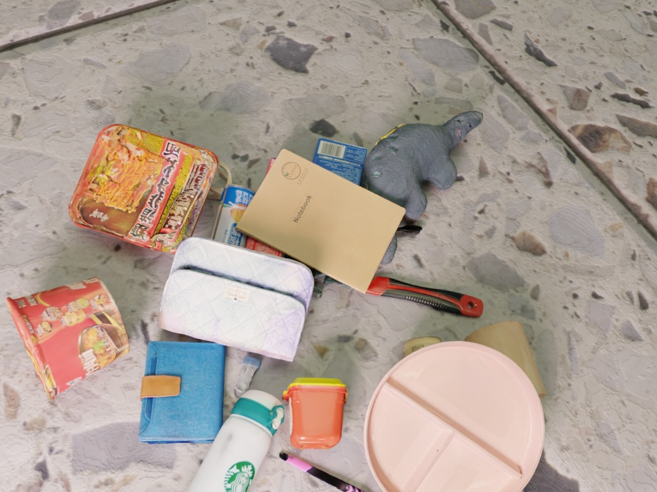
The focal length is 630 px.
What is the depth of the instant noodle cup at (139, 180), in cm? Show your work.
Opposite edges: (98, 133), (229, 176)
Actual span ≈ 20.2 cm
Span in pixels = sqrt((229 - 98)^2 + (176 - 133)^2) = 138 px
Depth = focal length * actual span / span in pixels = 630 * 20.2 / 138 = 92.2 cm
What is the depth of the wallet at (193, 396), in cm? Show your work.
Opposite edges: (181, 342), (181, 442)
Actual span ≈ 13.1 cm
Span in pixels = 442 - 342 = 100 px
Depth = focal length * actual span / span in pixels = 630 * 13.1 / 100 = 82.5 cm
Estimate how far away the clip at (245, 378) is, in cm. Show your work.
Opposite edges: (251, 353), (237, 397)
Actual span ≈ 6.2 cm
Span in pixels = sqrt((251 - 237)^2 + (397 - 353)^2) = 46 px
Depth = focal length * actual span / span in pixels = 630 * 6.2 / 46 = 84.9 cm
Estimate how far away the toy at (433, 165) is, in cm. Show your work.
Opposite edges: (483, 114), (404, 218)
Actual span ≈ 21.0 cm
Span in pixels = sqrt((483 - 404)^2 + (218 - 114)^2) = 131 px
Depth = focal length * actual span / span in pixels = 630 * 21.0 / 131 = 101.0 cm
